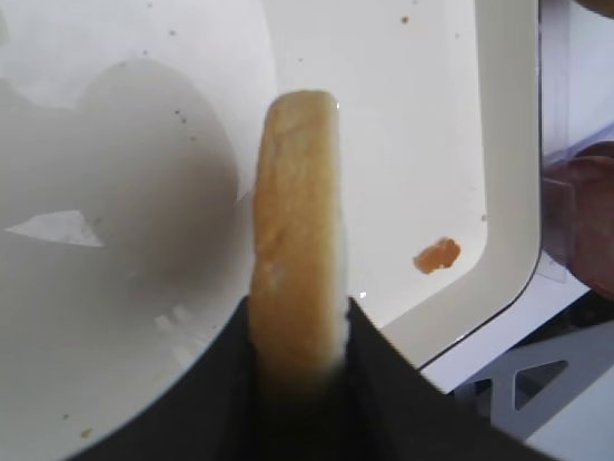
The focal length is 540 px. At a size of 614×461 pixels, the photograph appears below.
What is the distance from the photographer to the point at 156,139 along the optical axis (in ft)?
0.567

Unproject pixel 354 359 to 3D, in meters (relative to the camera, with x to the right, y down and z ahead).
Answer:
(0.008, 0.021, 0.090)

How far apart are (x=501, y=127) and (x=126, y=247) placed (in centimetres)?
17.0

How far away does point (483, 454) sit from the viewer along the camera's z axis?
6.2 centimetres

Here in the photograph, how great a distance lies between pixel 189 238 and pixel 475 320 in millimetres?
146

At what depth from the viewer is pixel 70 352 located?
0.591ft

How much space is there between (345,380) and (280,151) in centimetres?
4.0

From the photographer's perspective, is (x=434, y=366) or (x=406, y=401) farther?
(x=434, y=366)

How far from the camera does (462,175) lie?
25.6 cm

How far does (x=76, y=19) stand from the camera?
150mm

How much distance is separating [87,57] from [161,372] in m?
0.112

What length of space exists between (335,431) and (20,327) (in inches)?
4.66

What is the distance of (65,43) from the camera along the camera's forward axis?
151 millimetres

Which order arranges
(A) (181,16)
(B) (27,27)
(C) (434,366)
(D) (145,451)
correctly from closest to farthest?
(D) (145,451) → (B) (27,27) → (A) (181,16) → (C) (434,366)

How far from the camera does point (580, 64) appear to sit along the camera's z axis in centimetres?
27.7

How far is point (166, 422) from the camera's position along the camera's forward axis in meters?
0.071

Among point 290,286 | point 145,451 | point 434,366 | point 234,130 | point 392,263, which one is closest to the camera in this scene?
point 145,451

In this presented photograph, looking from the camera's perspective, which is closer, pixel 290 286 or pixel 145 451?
pixel 145 451

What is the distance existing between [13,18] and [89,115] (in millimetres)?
31

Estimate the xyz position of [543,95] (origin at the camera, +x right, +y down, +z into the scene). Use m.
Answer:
(0.099, -0.057, 0.231)

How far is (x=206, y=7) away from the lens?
0.168 meters

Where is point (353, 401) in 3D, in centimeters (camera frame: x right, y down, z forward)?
(0.7, 2.6, 8.4)

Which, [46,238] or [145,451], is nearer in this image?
[145,451]
